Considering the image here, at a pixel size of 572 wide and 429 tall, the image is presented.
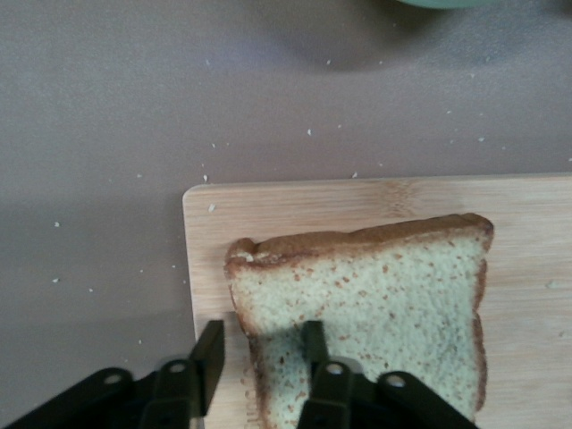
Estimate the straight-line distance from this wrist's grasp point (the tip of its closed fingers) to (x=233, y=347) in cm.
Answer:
2.1

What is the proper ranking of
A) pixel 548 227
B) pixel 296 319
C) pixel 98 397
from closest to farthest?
1. pixel 98 397
2. pixel 296 319
3. pixel 548 227

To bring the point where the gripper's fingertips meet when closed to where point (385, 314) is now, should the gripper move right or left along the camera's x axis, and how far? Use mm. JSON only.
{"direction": "right", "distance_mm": 55}

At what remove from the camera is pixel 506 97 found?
0.169m

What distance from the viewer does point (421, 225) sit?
15.6cm

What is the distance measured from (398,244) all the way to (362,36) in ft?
0.318

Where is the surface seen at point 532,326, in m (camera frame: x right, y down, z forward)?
(0.128, 0.058, 0.180)

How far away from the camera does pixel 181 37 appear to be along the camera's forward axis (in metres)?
0.155

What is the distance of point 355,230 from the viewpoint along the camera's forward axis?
16.5cm

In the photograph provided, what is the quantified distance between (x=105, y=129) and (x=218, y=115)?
53mm

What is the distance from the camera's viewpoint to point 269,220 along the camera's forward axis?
0.534 ft

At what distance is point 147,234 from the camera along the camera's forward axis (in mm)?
172

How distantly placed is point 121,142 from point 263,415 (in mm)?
143

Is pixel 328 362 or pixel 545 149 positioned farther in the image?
pixel 545 149

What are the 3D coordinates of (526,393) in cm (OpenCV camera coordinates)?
(13.1, 9.8, 18.9)

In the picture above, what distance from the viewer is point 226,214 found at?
0.161m

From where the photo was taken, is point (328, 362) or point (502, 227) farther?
point (502, 227)

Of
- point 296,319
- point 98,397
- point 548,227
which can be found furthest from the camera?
point 548,227

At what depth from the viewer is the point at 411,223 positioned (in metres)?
0.160

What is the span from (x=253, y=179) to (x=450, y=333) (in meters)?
0.119

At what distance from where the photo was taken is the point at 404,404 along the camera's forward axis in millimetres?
97

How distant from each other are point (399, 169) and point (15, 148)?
0.184 meters

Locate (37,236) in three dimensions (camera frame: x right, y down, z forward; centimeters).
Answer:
(-12.4, 1.0, 16.9)

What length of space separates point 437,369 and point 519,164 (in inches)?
4.38

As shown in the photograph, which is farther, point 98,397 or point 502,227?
point 502,227

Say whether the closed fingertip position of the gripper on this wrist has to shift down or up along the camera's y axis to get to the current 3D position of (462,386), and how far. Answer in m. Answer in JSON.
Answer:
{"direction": "down", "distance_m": 0.023}

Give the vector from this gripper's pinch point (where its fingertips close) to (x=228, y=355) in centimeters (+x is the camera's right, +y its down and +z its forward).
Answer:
(-2.0, 1.1, 1.1)
